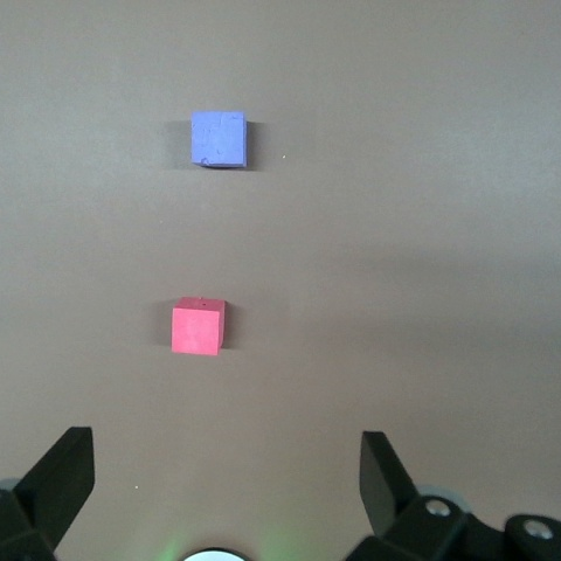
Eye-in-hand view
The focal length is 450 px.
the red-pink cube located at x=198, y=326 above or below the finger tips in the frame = above
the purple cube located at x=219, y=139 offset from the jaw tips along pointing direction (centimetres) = 38.2
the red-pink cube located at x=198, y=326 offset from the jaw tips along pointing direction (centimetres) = 41.2
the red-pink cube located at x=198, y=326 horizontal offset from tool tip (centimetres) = left: 6.4
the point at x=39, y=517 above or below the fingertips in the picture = below
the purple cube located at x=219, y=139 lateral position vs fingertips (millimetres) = left: 33
